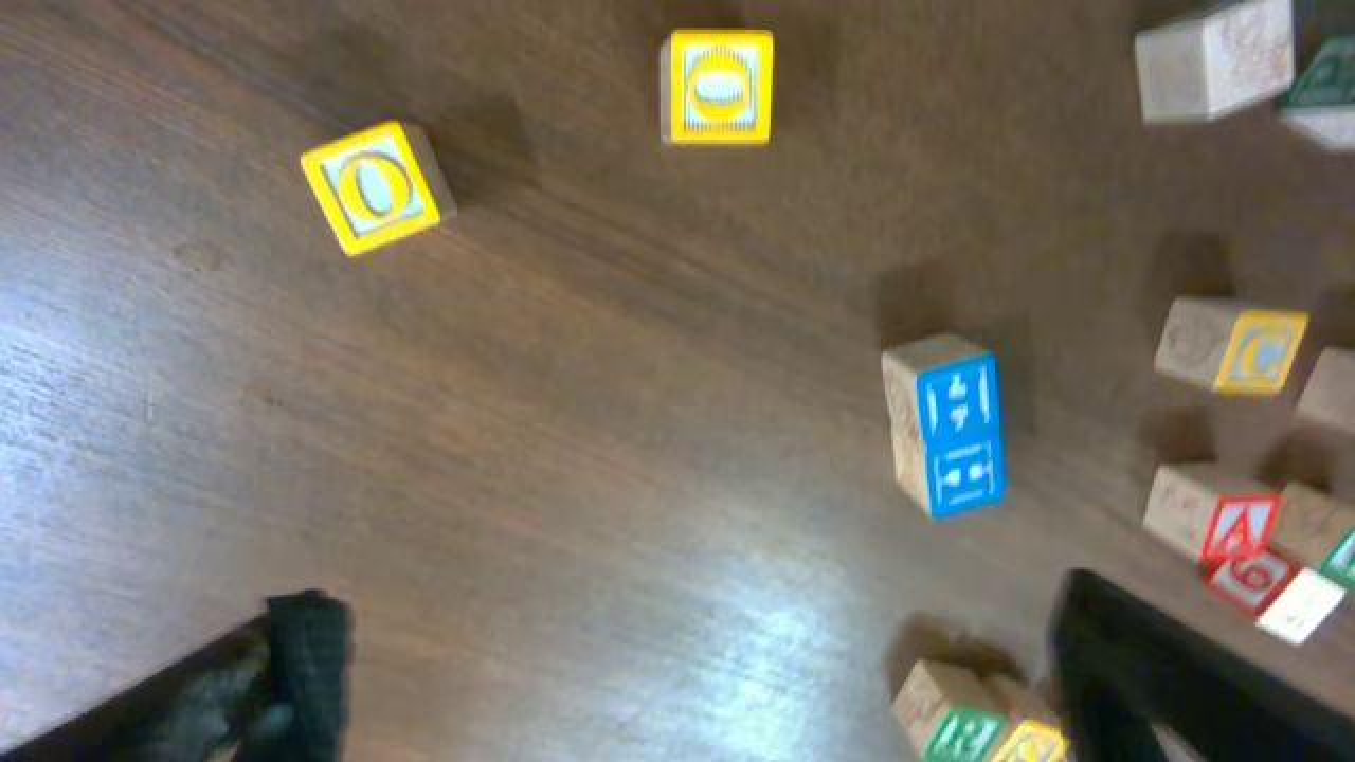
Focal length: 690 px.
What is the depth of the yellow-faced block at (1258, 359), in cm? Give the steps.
True span ≈ 3.1 cm
Edge pixels: (1248, 391), (1275, 311)
Apparent span = √((1275 - 1248)² + (391 - 311)²) = 84 px
Depth = focal length × true span / apparent span = 690 × 3.1 / 84 = 25.5 cm
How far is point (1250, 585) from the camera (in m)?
0.31
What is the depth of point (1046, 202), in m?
0.26
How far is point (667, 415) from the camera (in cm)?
26.7
